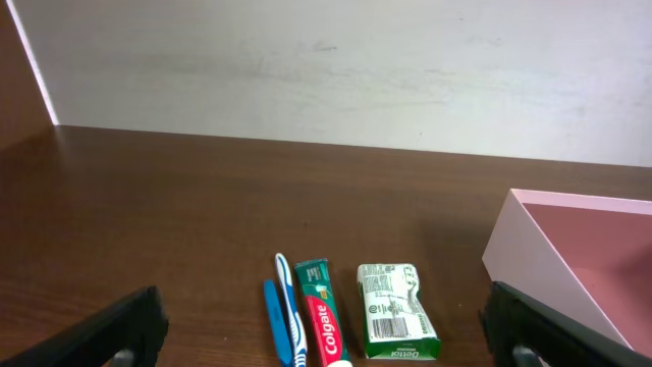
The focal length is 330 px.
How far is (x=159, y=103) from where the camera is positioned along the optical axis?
61.8 cm

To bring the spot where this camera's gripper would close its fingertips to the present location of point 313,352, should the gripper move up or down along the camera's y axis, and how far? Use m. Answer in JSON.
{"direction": "down", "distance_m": 0.099}

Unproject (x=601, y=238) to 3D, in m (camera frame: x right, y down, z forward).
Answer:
(0.283, 0.055, 0.339)

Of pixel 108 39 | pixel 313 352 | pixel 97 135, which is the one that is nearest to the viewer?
pixel 313 352

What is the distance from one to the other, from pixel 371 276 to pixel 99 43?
61.5cm

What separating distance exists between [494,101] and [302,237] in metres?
0.428

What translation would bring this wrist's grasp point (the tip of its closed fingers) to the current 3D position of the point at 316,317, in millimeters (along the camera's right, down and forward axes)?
(-8, 76, 178)

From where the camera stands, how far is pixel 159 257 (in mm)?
348

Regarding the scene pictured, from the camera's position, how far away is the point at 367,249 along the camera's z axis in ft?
1.233

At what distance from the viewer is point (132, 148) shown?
574 mm

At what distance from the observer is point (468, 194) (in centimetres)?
49.4

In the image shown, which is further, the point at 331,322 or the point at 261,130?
the point at 261,130

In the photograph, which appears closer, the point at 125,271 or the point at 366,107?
the point at 125,271

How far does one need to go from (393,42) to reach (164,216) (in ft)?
1.424

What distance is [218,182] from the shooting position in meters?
0.487

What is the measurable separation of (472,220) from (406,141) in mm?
234

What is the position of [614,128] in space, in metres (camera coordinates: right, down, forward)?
(0.515, -0.100, 0.586)

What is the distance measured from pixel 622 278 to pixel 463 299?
191 mm

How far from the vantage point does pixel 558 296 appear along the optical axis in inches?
9.40

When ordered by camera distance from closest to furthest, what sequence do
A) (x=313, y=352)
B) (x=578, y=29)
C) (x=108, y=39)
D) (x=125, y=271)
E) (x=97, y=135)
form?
(x=313, y=352) → (x=125, y=271) → (x=578, y=29) → (x=108, y=39) → (x=97, y=135)

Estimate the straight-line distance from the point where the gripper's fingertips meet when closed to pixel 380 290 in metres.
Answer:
0.203

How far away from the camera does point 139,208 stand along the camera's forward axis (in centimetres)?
42.1

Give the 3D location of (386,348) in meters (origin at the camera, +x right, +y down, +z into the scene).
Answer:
(0.044, 0.122, 0.245)

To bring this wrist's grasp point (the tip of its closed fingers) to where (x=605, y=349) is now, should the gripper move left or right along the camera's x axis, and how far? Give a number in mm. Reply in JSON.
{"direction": "right", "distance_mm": 51}

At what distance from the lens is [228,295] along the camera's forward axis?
1.014ft

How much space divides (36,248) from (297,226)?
0.922ft

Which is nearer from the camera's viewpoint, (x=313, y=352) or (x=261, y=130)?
(x=313, y=352)
